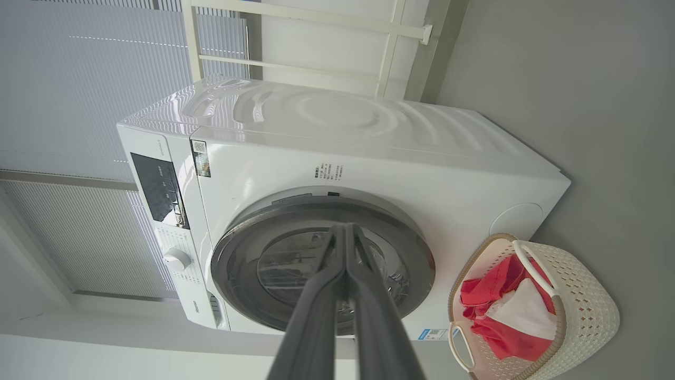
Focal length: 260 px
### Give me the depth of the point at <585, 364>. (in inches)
16.9

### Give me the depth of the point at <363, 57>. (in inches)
46.9

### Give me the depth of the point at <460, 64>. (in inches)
40.2

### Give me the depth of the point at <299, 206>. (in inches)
16.7

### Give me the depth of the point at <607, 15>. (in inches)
17.7

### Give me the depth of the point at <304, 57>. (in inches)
46.9

